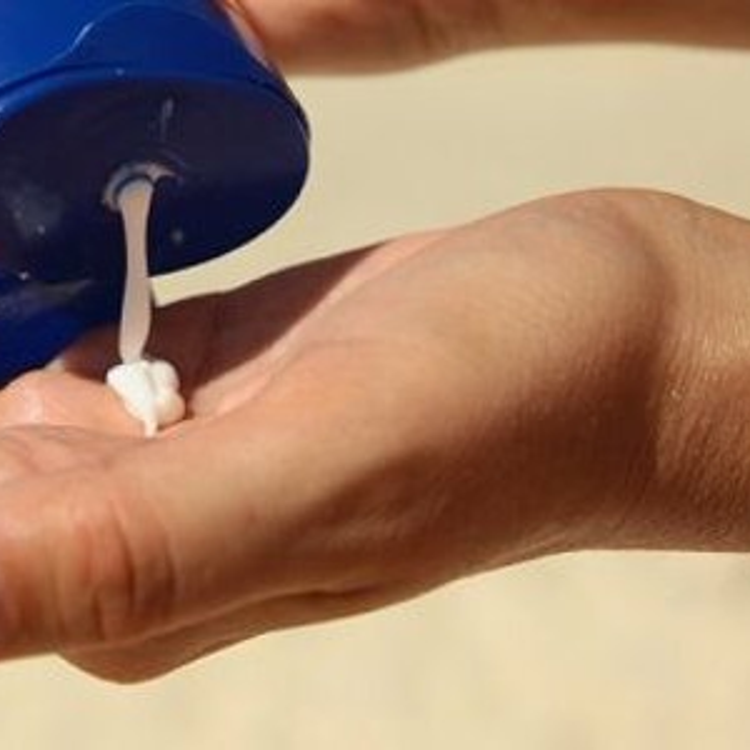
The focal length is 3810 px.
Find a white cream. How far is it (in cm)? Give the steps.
Location: (136, 313)
Edge pixels: (128, 168), (151, 436)
Size in pixels = sqrt((151 - 128)**2 + (436 - 168)**2) = 269 px
Actual size ~ 3.6 cm
Distance = focal length * actual size / size in pixels = 3810 * 3.6 / 269 = 51.0 cm
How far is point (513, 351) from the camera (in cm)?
48.4
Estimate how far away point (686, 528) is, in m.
0.53
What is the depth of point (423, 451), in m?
0.47
